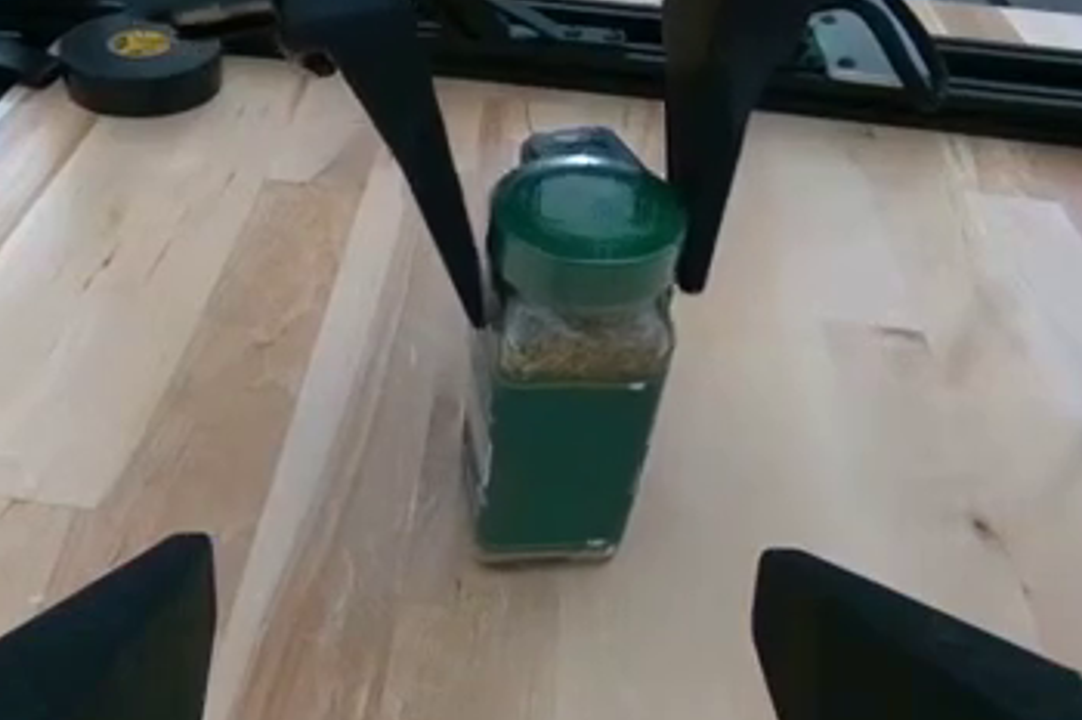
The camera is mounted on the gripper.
### Set the gripper width for the lid at <588, 224>: how wide is it? [cm] Answer in JSON.
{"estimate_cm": 4.1}

### If I'm looking through this camera, how far away is the lid at <588, 224>? [cm] Answer in JSON.
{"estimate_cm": 21.8}

### I need the actual distance from the lid at <588, 224> to the green-lidded spice jar at <573, 347>, not the on-screen one. [cm] Answer in JSON.
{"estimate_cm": 2.7}

